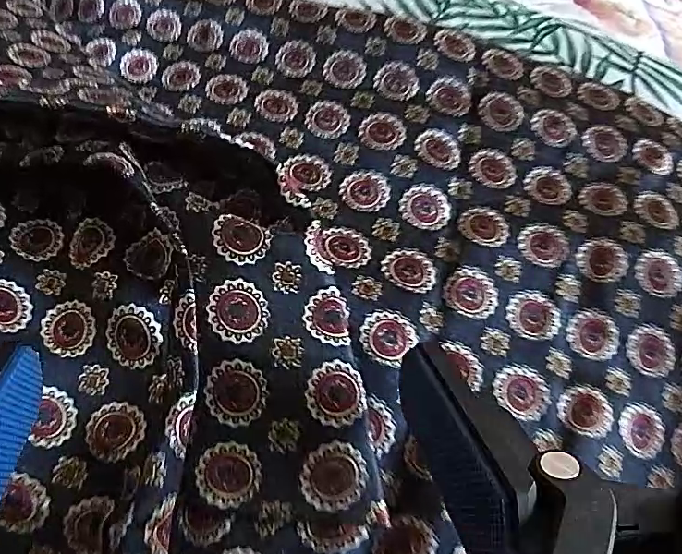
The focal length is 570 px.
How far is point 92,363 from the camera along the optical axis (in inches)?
4.99

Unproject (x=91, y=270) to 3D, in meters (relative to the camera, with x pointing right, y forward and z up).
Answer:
(-0.064, 0.139, 0.001)

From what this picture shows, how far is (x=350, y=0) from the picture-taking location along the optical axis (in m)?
0.25

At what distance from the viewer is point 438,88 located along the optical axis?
196mm

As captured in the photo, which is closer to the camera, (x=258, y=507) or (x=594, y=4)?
(x=258, y=507)

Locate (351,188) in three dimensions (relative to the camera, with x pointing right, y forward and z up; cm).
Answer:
(0.3, 17.3, 2.6)

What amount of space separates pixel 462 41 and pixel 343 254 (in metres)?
0.11

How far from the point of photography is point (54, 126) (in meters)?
0.15

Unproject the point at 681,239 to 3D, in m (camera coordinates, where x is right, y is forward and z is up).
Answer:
(0.111, 0.163, 0.008)

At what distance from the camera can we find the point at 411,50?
20.3 cm

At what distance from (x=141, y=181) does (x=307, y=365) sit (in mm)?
66

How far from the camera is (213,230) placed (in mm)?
147

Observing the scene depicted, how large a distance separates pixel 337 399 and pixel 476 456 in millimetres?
51

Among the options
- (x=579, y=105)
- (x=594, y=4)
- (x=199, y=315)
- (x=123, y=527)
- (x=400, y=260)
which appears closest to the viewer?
(x=123, y=527)

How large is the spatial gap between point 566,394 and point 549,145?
0.09m

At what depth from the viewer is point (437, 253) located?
0.538 feet

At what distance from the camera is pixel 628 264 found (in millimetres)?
161

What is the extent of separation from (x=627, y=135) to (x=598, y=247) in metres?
0.05

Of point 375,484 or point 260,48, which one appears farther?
point 260,48

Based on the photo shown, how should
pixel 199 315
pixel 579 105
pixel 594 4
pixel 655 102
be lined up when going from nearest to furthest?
pixel 199 315, pixel 579 105, pixel 655 102, pixel 594 4

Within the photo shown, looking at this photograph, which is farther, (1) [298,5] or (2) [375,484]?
(1) [298,5]

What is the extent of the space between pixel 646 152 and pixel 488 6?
0.418ft

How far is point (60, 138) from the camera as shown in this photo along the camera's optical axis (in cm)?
15.2
